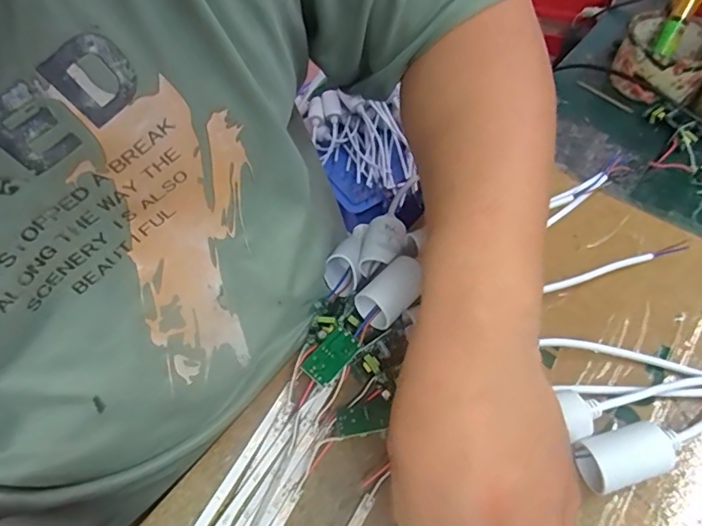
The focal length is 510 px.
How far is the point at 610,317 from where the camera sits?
1.119 ft

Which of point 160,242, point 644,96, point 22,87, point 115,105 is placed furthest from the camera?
point 644,96

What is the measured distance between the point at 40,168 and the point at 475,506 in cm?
22.7

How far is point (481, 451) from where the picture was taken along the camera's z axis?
0.213m

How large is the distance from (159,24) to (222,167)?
71 millimetres

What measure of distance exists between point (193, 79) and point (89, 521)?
0.938ft

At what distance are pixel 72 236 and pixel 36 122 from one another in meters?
0.057

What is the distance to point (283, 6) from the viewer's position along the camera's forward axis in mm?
255

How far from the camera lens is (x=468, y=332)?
0.745 feet

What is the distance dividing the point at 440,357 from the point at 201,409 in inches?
5.73

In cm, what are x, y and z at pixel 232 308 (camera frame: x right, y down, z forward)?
(-6.8, 2.6, 29.2)

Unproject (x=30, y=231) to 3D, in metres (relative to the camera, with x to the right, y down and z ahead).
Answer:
(-0.142, -0.014, 0.226)

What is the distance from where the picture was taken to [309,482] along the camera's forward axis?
0.289 m

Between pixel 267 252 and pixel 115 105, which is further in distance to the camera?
pixel 267 252

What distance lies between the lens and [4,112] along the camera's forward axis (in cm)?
19.7

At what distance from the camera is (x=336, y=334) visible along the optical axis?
31.3 centimetres

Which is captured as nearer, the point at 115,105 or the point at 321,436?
the point at 115,105

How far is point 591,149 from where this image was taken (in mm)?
452

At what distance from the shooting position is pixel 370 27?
0.964ft

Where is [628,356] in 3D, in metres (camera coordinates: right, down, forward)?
(0.176, 0.059, 0.322)

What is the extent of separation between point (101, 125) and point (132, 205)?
0.042 metres

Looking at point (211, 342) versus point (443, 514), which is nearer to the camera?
point (443, 514)

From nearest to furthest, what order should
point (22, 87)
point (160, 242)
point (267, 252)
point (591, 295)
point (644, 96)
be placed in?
point (22, 87) → point (160, 242) → point (267, 252) → point (591, 295) → point (644, 96)
